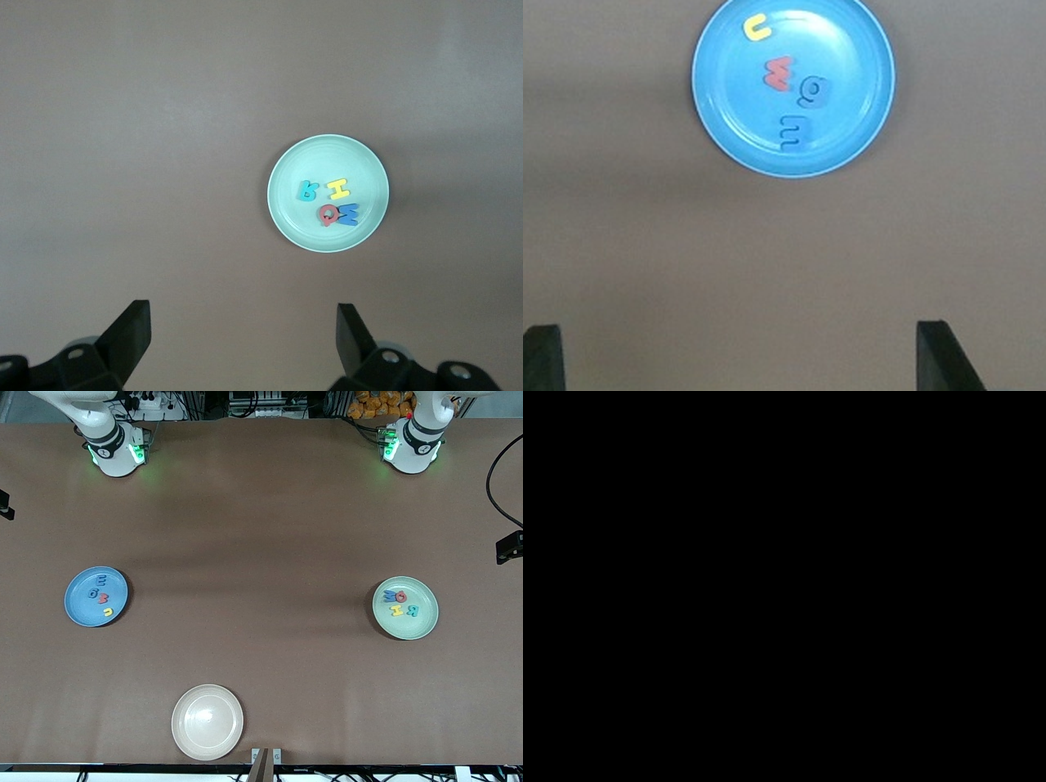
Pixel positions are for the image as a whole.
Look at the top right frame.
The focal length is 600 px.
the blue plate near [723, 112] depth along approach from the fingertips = 44.6 centimeters
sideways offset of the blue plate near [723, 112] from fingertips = left 4.2 centimeters
